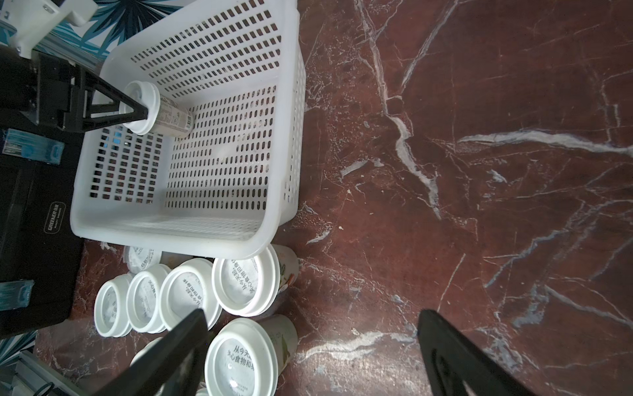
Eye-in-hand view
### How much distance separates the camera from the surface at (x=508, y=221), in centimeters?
19.3 cm

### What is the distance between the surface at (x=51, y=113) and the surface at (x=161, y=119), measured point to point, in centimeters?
12.3 cm

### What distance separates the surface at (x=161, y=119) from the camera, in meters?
0.340 m

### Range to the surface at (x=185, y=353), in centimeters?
8.0 cm

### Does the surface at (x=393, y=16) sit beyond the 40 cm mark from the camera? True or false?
false

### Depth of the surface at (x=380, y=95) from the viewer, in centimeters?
26.0 cm

